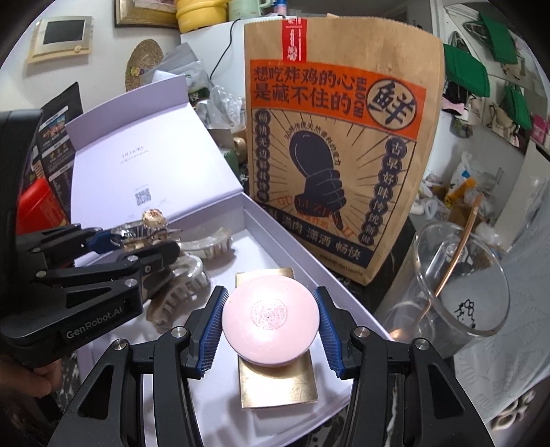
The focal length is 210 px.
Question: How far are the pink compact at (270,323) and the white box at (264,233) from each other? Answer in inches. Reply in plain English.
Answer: The 3D distance between the pink compact at (270,323) and the white box at (264,233) comes to 5 inches.

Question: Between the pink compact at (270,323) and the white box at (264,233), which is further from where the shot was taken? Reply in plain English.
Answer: Of the white box at (264,233) and the pink compact at (270,323), the one sitting further away is the white box.

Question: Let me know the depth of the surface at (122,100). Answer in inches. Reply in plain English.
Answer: From the viewpoint of this photo, the surface at (122,100) is 9 inches away.

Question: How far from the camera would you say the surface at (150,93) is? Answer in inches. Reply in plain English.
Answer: The camera depth at the surface at (150,93) is 10 inches.

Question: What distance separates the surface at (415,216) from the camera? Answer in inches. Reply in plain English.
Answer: From the viewpoint of this photo, the surface at (415,216) is 54 inches away.

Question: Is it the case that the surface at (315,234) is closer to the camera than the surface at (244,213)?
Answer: Yes

